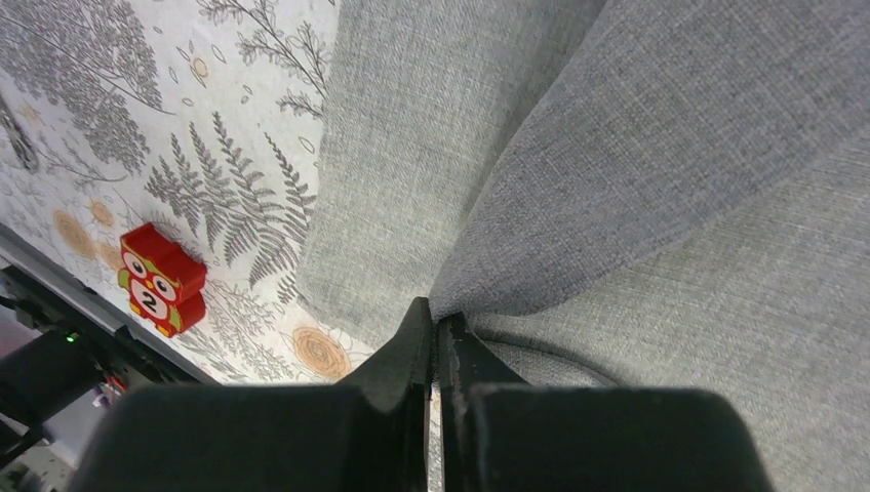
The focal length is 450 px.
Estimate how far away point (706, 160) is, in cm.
10.8
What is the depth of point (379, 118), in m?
0.163
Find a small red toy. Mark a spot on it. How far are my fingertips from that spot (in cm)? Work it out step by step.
Where the fingertips would meet: pixel (436, 305), depth ≈ 14.9 cm
Small red toy: pixel (161, 276), depth ≈ 25.6 cm
Ahead = object depth − fingertip depth = 25.6 − 14.9 = 10.7 cm
Right of the fingertips ≈ -16.1 cm
Down from the fingertips ≈ -0.4 cm
Distance = √(ahead² + right² + down²) = √(10.7² + (-16.1)² + (-0.4)²) = 19.3 cm
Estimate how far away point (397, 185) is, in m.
0.175
